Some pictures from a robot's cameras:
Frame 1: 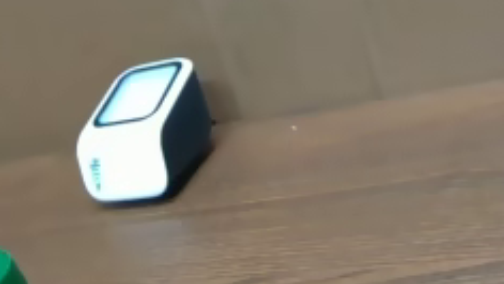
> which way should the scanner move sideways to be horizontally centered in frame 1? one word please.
right
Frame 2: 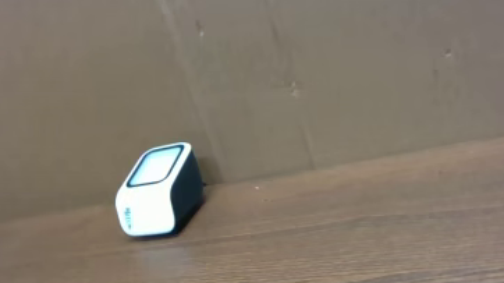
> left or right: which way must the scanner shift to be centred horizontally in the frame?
right
